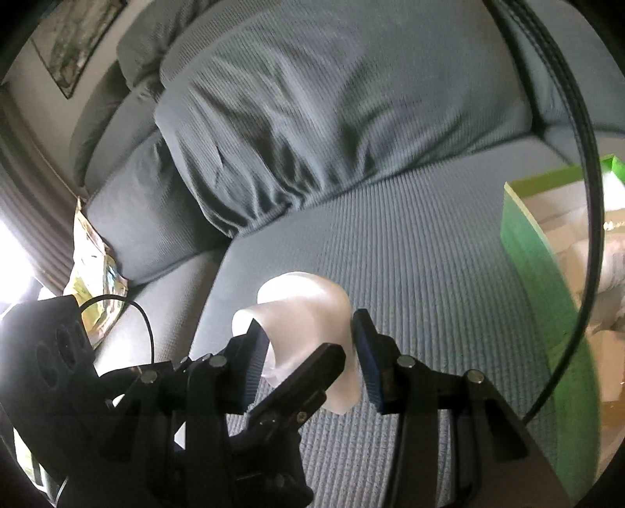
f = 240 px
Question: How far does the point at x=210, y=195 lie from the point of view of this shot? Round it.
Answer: 42cm

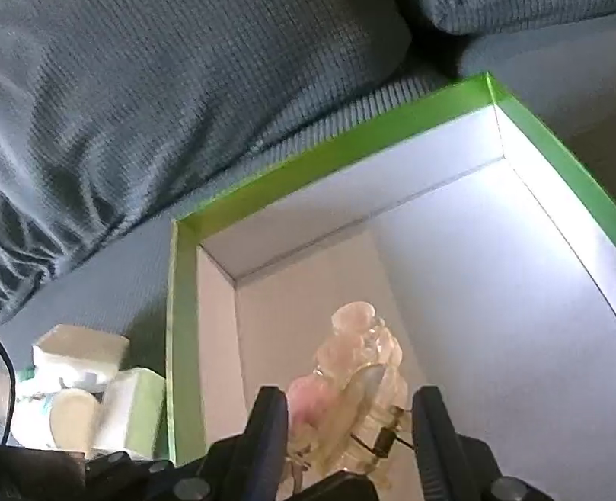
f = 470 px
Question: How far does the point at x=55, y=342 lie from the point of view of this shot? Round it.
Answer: 30cm

